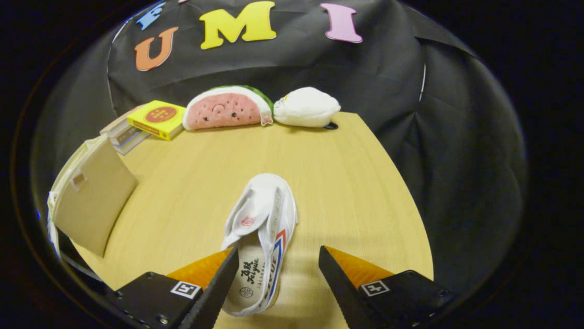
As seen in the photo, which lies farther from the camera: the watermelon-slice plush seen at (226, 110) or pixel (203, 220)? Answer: The watermelon-slice plush seen at (226, 110).
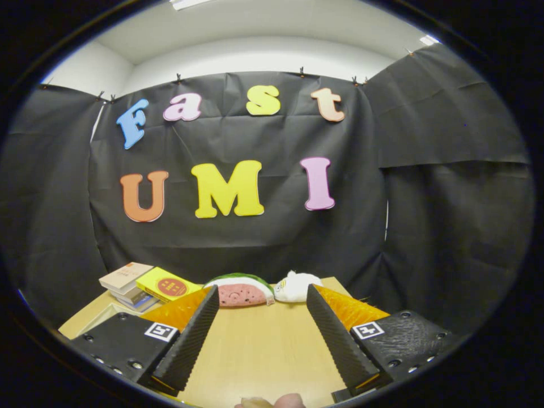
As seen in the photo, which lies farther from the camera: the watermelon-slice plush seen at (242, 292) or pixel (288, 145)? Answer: Pixel (288, 145).
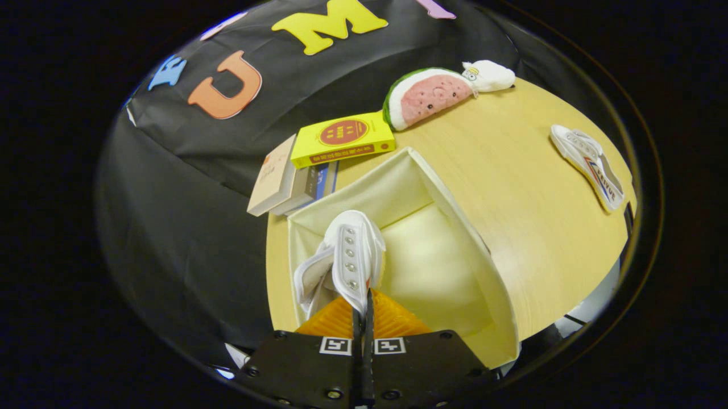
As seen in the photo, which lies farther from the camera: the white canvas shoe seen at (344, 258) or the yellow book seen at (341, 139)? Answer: The yellow book.
